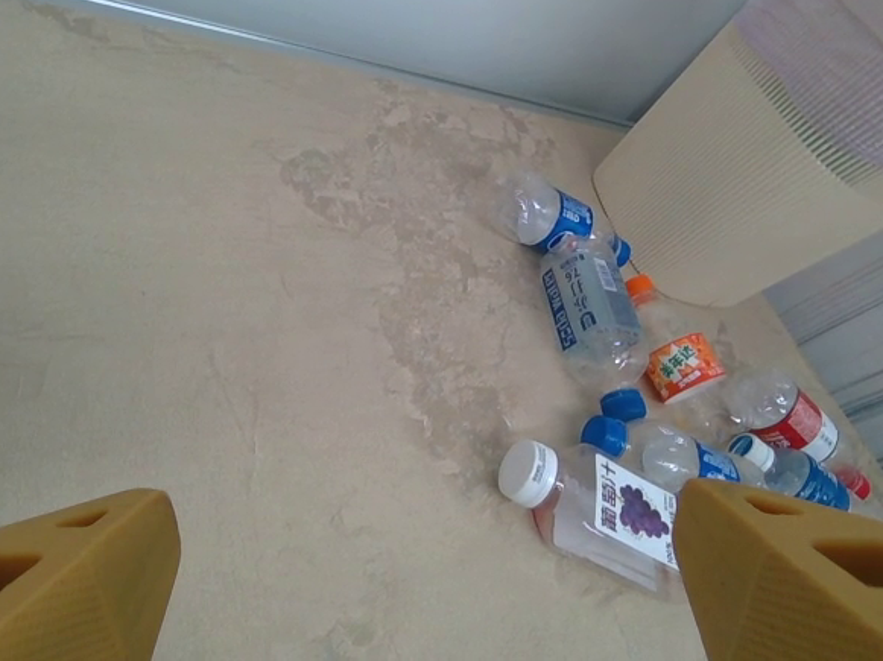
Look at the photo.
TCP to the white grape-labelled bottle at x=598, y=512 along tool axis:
0.199 m
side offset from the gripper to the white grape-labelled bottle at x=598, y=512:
0.111 m to the right
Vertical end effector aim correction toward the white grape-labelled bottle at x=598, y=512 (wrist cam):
Down
